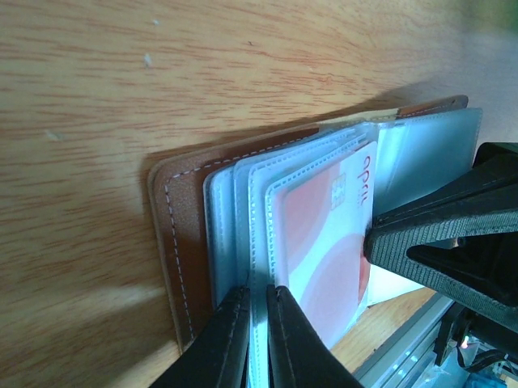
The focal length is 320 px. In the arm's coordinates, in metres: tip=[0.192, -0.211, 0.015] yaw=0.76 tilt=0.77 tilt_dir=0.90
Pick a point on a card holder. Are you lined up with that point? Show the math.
Card holder: pixel (174, 242)
Going straight down, the gripper lands at: (258, 303)
Offset right in the picture ≈ -0.022 m
Offset up in the picture ≈ 0.026 m
Picture right, in the arm's axes = (cos(yaw), sin(yaw)) = (cos(0.76), sin(0.76)) = (0.725, 0.689)
Picture up, in the arm's axes = (-sin(yaw), cos(yaw)) = (-0.689, 0.725)
Move = offset right * picture right + offset up * picture up = -0.022 * (0.725, 0.689) + 0.026 * (-0.689, 0.725) = (-0.034, 0.004) m
Goal = tip + move = (0.192, -0.211) + (-0.034, 0.004) = (0.158, -0.207) m
Distance to move = sqrt((-0.034)^2 + 0.004^2) = 0.034 m
Lined up (within 0.02 m)? 0.034 >= 0.02, so no
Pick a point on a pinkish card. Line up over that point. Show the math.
Pinkish card: pixel (324, 242)
Going straight down, the gripper lands at: (258, 303)
Offset right in the picture ≈ 0.027 m
Offset up in the picture ≈ 0.011 m
Picture right, in the arm's axes = (cos(yaw), sin(yaw)) = (cos(0.76), sin(0.76)) = (0.725, 0.689)
Picture up, in the arm's axes = (-sin(yaw), cos(yaw)) = (-0.689, 0.725)
Move = offset right * picture right + offset up * picture up = 0.027 * (0.725, 0.689) + 0.011 * (-0.689, 0.725) = (0.012, 0.027) m
Goal = tip + move = (0.192, -0.211) + (0.012, 0.027) = (0.204, -0.184) m
Distance to move = sqrt(0.012^2 + 0.027^2) = 0.030 m
Already lined up (within 0.02 m)? 0.030 >= 0.02, so no
